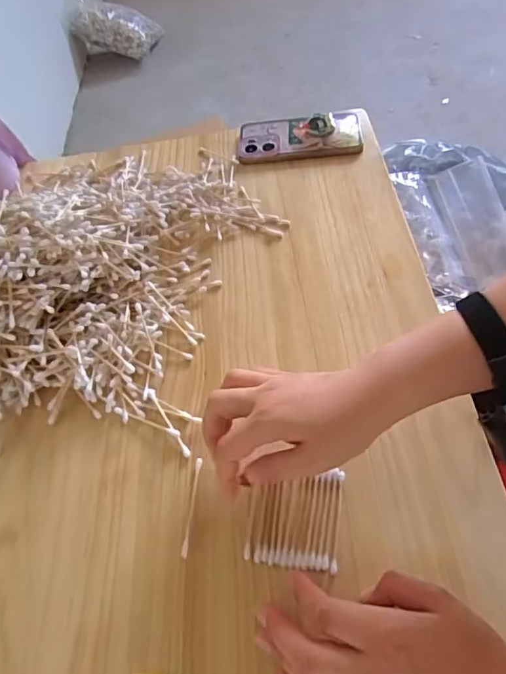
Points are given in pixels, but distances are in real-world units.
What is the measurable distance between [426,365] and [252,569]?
0.20m

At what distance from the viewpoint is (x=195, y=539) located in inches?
16.85

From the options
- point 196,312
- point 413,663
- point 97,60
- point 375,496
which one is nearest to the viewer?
point 413,663

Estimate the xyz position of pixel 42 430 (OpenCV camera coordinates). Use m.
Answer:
(-0.185, 0.077, 0.499)

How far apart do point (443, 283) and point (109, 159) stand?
645mm

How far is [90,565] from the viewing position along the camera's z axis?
0.44m

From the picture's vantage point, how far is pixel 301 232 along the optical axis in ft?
1.84

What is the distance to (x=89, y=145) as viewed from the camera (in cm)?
160.2

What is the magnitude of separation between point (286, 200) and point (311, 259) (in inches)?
3.59

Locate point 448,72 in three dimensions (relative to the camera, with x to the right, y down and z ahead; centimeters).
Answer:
(61.6, -83.4, 145.6)

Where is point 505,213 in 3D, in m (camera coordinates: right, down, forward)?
(0.539, -0.266, 1.025)

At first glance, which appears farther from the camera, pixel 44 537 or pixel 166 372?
pixel 166 372

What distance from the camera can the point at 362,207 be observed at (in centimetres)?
56.8

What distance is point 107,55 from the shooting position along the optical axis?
1.82 meters

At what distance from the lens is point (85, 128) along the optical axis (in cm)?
155.1

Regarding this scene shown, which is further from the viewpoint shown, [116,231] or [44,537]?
[116,231]

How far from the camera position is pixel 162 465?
463 millimetres

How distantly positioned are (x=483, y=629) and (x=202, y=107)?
1.72 meters

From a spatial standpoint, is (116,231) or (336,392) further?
(116,231)

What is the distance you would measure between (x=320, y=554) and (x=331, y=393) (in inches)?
4.89

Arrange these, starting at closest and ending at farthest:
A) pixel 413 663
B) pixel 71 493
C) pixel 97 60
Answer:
pixel 413 663 → pixel 71 493 → pixel 97 60

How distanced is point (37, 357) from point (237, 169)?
313mm

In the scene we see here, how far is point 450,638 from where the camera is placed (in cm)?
32.7
